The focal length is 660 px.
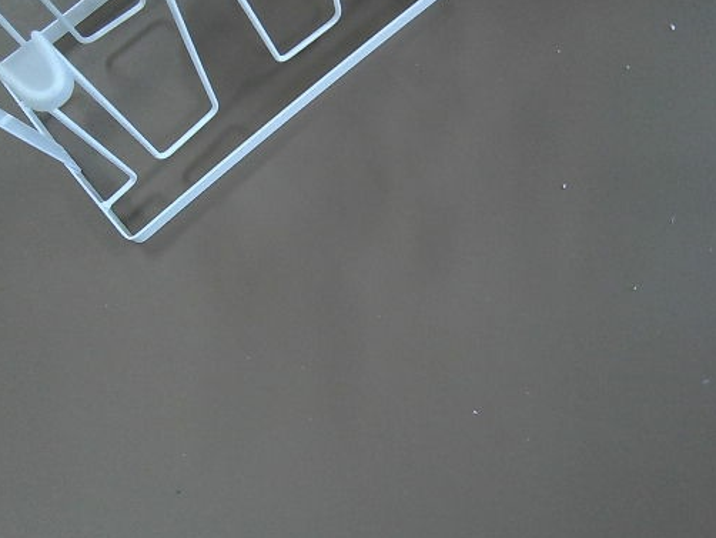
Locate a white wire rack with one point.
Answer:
(164, 63)

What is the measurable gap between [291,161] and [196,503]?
0.19 metres

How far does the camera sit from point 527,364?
0.36 m

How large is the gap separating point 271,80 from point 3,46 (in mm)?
162

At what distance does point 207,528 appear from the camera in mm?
353

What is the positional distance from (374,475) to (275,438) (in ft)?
0.18

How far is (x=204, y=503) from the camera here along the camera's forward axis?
0.35m

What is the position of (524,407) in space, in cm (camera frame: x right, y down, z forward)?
(8.8, 7.3, 35.6)

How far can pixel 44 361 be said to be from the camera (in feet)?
1.19

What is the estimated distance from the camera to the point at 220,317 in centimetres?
36.4

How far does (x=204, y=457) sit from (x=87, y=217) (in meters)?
0.15

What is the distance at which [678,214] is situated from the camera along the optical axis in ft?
1.20

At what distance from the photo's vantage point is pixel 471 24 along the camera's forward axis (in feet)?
1.24

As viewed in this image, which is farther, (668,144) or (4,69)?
(668,144)

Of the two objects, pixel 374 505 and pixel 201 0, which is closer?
pixel 374 505

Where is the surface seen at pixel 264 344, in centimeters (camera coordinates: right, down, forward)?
(-5.1, 4.1, 36.2)

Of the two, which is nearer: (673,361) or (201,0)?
(673,361)

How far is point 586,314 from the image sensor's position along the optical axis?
0.36 meters
